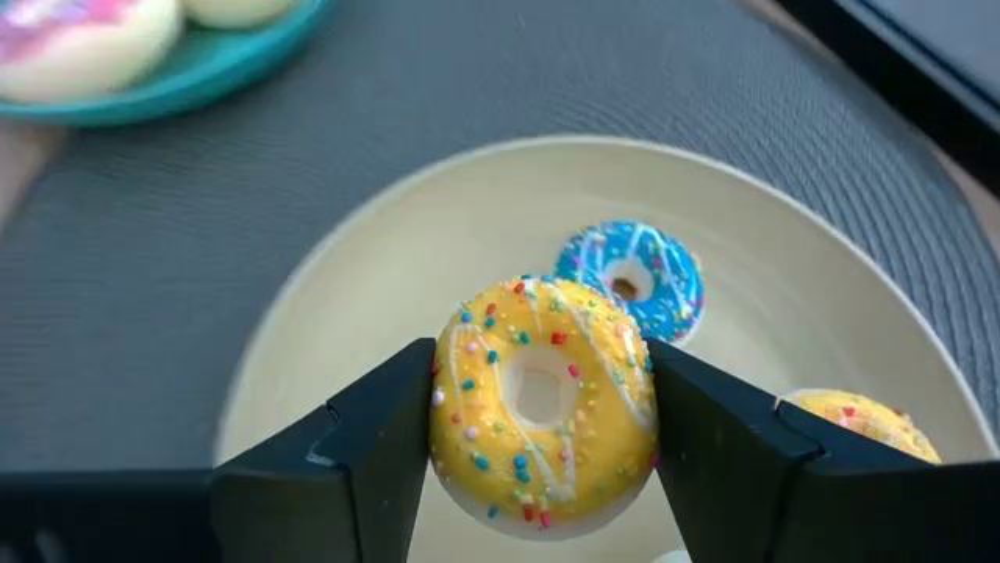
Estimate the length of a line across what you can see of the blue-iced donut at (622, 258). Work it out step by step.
Actual size ≈ 4.6 cm
Edge pixels: (581, 233), (700, 317)
Size in the image = √((700 − 581)² + (317 − 233)²) = 146 px
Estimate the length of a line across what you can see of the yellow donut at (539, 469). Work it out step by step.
Actual size ≈ 4.0 cm
Edge pixels: (432, 407), (655, 407)
Size in the image = 655 − 432 = 223 px
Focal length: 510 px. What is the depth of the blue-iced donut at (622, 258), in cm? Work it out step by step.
Depth = focal length × actual size ÷ size in the image = 510 × 4.6 ÷ 146 = 16.1 cm
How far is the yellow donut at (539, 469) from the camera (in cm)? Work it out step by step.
Depth = focal length × actual size ÷ size in the image = 510 × 4.0 ÷ 223 = 9.1 cm
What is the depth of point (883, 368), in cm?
15.4
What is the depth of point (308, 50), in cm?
24.9
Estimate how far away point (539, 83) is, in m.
0.24
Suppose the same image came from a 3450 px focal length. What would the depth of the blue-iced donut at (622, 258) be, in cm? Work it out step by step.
Depth = focal length × actual size ÷ size in the image = 3450 × 4.6 ÷ 146 = 108.7 cm
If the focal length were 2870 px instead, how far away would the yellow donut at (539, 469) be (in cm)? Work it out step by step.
Depth = focal length × actual size ÷ size in the image = 2870 × 4.0 ÷ 223 = 51.5 cm
